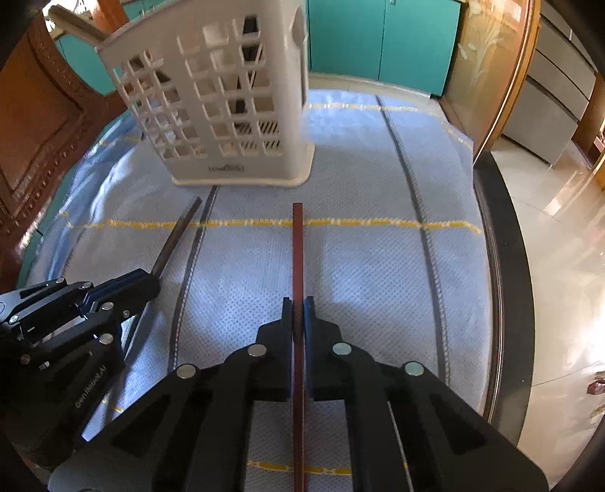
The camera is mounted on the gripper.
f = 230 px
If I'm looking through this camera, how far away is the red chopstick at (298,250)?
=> Estimated at 14.1 centimetres.
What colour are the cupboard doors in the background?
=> Teal green
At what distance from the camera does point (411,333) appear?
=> About 11.4 centimetres from the camera.
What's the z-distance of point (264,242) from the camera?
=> 15.5 centimetres from the camera.
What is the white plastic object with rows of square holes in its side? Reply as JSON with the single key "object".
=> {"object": "basket"}
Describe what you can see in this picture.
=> Your black gripper holds a thin reddish-brown stick over a table covered with a blue cloth with yellow and dark lines, with a white plastic basket at the far side, another robot gripper holding a dark stick on the left, and teal cupboards behind.
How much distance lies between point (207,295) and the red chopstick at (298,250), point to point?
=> approx 6.5 centimetres
